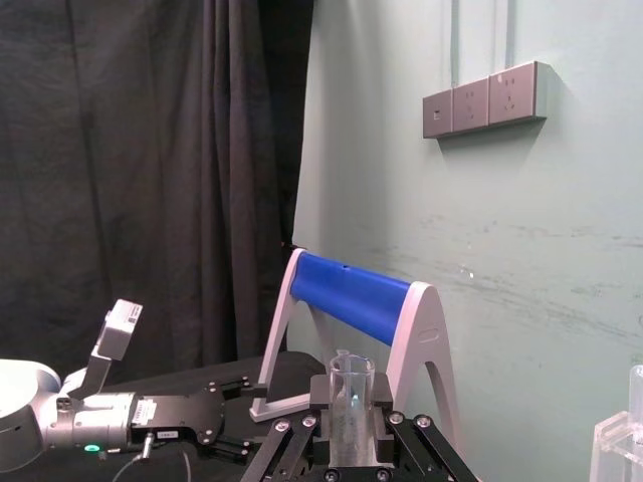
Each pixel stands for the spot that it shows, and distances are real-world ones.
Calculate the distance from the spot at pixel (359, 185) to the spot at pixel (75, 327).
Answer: 93.1 centimetres
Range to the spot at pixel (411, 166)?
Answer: 94.3 centimetres
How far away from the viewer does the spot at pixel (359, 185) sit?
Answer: 114.7 centimetres
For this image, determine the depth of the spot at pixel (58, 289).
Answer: 112.5 centimetres
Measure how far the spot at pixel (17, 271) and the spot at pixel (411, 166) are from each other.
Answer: 109.6 centimetres
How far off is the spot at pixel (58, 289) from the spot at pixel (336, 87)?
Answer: 101.0 centimetres
